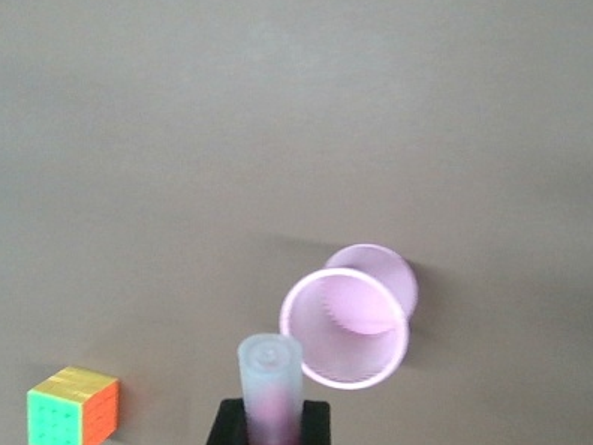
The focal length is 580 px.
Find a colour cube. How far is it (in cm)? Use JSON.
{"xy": [72, 412], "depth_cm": 53.5}
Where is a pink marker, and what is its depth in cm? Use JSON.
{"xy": [273, 402], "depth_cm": 14.3}
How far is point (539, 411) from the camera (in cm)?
47.6
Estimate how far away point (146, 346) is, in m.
0.569
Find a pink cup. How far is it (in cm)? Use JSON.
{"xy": [346, 321], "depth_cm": 50.1}
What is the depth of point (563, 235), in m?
0.444
